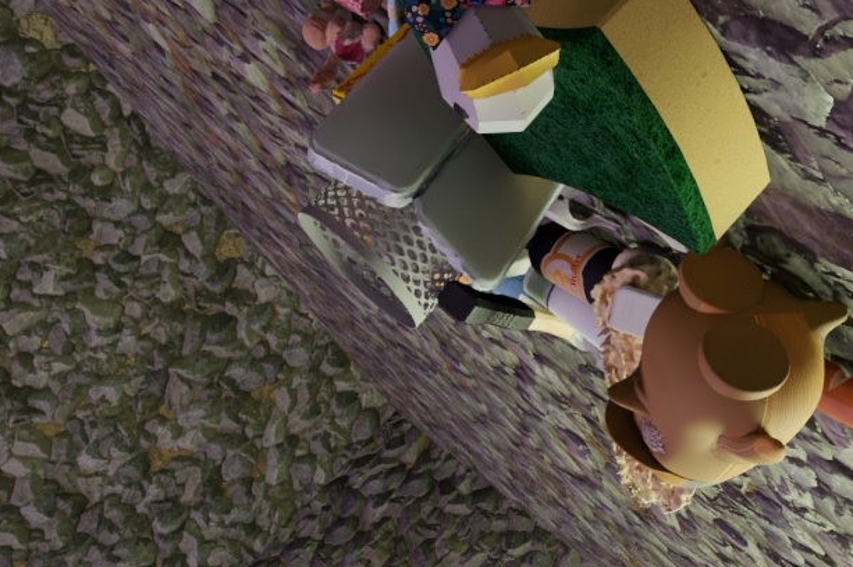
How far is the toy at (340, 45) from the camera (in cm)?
126.2
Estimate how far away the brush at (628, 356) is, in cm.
118.2
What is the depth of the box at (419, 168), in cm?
101.5
